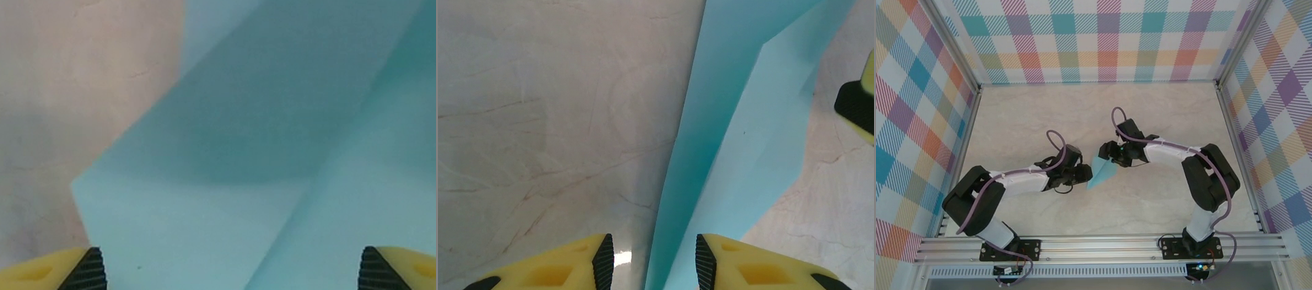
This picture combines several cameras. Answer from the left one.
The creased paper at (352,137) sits 4.5 cm from the gripper's fingertips.
